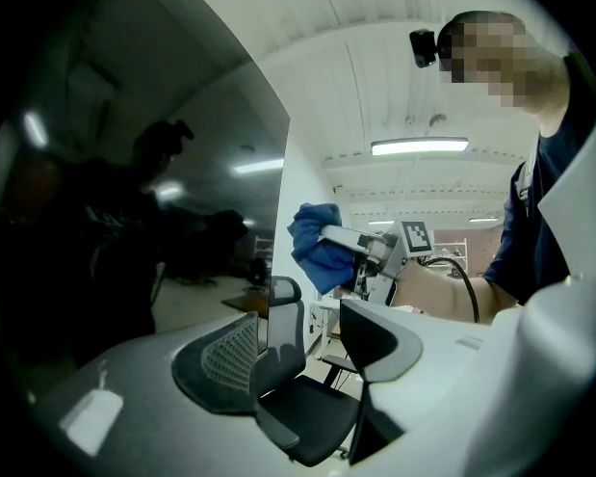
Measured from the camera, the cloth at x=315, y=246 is 0.23m away.
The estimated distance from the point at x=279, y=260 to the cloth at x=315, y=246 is 0.92m.
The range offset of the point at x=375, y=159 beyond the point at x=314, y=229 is 1.63m.
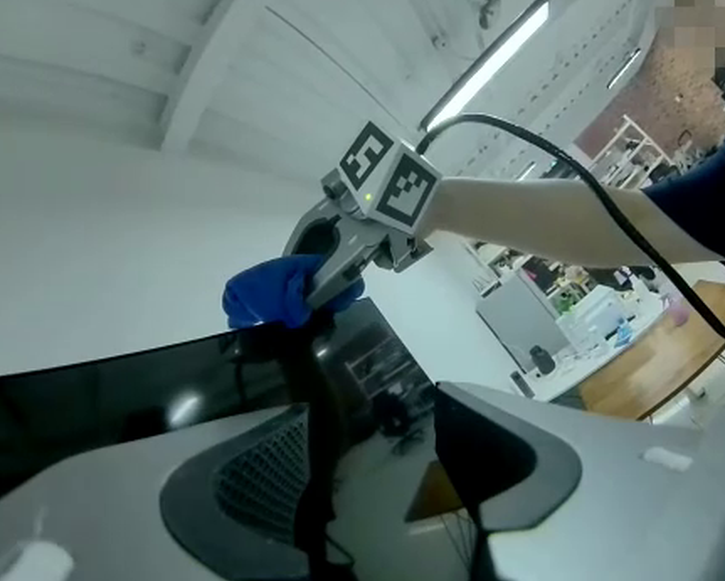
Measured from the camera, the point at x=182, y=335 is 0.56m away.
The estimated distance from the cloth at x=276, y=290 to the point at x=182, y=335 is 0.52m.
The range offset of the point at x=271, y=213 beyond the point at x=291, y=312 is 0.89m.
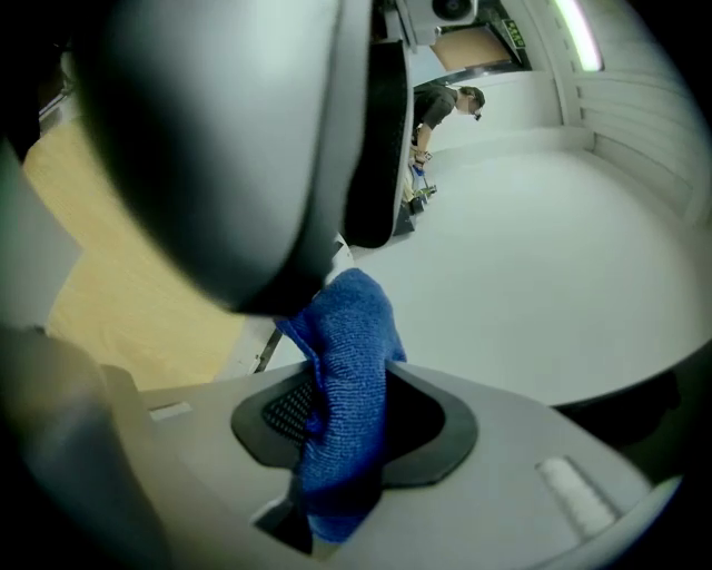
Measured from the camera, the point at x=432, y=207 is 1.07m away.
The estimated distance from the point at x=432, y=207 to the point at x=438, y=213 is 0.10m.
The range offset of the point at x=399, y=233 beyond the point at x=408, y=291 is 0.27m.
